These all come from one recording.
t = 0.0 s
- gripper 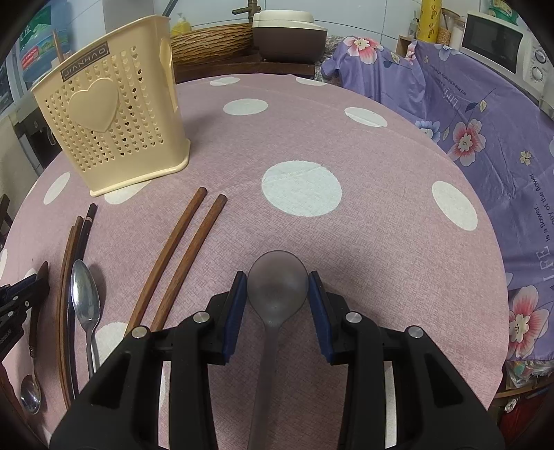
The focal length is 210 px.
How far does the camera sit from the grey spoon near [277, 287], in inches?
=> 4.7 inches.
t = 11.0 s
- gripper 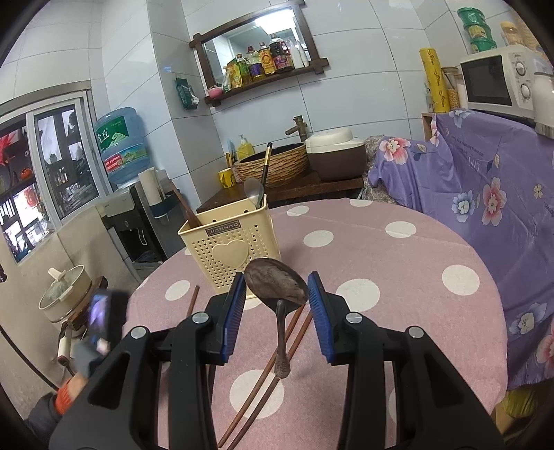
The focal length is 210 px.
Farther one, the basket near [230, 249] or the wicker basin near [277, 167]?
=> The wicker basin.
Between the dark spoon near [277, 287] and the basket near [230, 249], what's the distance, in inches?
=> 8.3 inches.
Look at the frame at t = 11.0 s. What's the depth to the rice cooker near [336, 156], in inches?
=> 28.5 inches.
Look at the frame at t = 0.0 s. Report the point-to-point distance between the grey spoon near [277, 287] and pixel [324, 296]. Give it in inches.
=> 1.3 inches.
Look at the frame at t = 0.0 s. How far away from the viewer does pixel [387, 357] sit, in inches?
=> 2.5 inches.
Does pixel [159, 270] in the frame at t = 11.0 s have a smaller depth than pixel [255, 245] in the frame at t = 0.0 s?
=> No.
